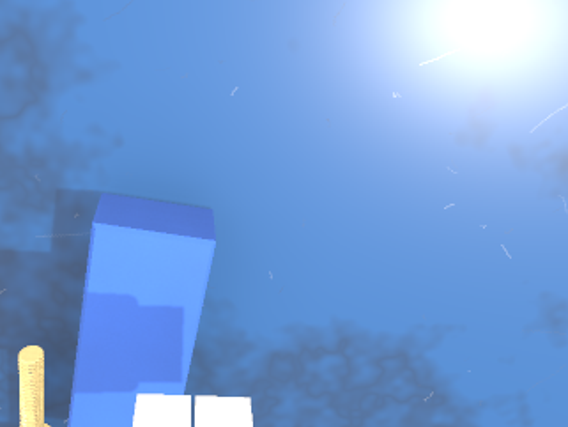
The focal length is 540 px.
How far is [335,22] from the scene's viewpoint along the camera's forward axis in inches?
5.59

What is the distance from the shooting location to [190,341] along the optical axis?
159 mm

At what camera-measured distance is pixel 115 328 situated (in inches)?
6.02

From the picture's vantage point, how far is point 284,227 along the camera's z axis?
6.65 inches

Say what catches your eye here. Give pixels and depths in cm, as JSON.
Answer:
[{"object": "block", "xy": [135, 318], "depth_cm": 15.2}]

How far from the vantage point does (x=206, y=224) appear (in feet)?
0.500
